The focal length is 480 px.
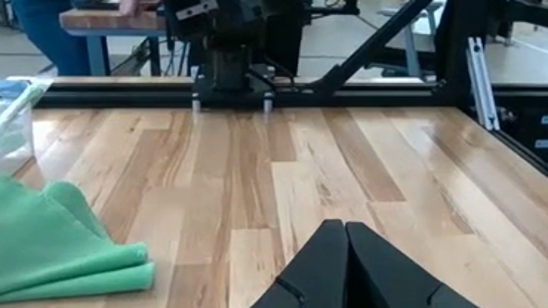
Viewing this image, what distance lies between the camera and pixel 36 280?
1.151 ft

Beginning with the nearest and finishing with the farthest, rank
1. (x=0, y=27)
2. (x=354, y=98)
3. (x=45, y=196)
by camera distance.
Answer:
(x=45, y=196)
(x=354, y=98)
(x=0, y=27)

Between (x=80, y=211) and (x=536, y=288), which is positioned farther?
(x=80, y=211)

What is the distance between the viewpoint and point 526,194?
49.9cm

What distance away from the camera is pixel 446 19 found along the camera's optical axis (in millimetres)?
761

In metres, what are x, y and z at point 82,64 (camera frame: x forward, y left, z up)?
(1.926, 0.747, 0.349)

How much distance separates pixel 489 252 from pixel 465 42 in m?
0.453

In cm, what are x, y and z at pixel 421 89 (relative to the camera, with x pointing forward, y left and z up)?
(79.3, -24.7, 10.7)

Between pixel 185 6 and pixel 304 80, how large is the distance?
301 mm

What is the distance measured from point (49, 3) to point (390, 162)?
169.9 cm

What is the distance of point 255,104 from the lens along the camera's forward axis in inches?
29.29

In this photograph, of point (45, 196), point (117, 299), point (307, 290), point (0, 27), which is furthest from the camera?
point (0, 27)

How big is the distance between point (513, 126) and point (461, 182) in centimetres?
38.0

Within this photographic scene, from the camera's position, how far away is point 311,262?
8.2 centimetres

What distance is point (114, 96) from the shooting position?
74.5 cm

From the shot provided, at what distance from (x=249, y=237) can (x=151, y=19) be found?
146.0 cm

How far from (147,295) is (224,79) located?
0.447m

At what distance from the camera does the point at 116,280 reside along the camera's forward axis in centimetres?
35.1

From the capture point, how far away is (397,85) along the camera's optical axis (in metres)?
0.812

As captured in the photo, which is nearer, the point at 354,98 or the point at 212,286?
the point at 212,286

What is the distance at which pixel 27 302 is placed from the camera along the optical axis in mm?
346

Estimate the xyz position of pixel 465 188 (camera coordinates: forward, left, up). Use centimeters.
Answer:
(51.2, -21.0, -3.8)
